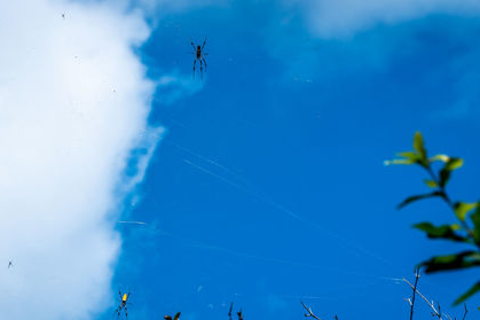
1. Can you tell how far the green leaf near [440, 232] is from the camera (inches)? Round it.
19 in.
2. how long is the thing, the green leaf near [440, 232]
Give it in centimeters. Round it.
5 cm.
